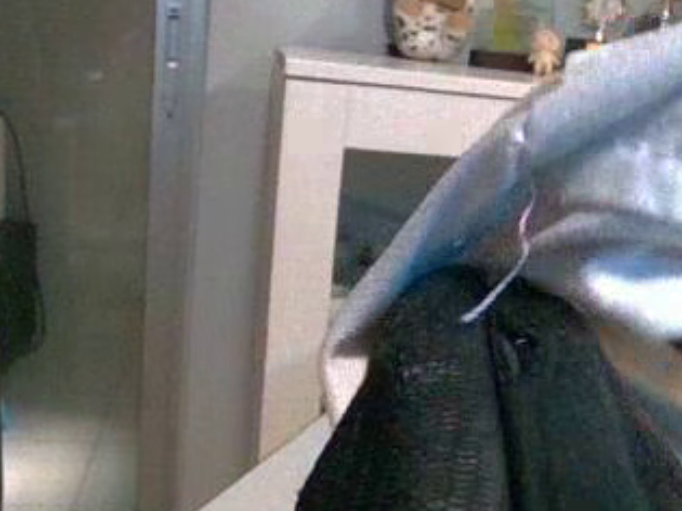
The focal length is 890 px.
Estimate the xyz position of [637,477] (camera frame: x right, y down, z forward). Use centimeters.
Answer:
(2.2, 1.6, 6.3)

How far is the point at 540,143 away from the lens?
0.089 metres

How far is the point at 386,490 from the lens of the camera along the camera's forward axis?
0.061 m

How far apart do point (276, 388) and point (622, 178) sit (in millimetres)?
828

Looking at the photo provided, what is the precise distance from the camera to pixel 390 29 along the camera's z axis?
114.2 centimetres

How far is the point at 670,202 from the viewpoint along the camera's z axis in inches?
3.39

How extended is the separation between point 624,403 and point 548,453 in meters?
0.013

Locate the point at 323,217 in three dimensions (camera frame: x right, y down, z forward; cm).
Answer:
(-1.6, -3.6, 86.6)

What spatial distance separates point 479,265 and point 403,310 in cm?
1.1

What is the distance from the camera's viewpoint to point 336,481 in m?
0.067

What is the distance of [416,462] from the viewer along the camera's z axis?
0.204 ft

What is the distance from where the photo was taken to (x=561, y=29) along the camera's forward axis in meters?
1.159

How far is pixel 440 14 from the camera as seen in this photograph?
1103 mm

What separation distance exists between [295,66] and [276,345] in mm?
275

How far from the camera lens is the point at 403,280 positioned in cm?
9.6

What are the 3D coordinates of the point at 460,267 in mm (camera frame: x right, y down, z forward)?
(13, 1, 94)
